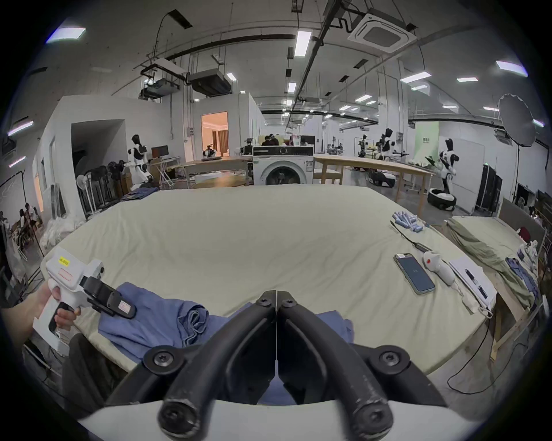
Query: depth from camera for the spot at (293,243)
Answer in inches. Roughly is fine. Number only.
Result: 18
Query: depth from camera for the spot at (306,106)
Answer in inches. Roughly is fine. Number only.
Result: 254
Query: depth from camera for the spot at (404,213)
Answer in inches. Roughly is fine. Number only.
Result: 24
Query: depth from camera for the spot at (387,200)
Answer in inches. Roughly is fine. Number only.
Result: 34
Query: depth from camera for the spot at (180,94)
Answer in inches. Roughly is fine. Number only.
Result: 162
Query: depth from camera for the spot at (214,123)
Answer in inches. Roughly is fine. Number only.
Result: 216
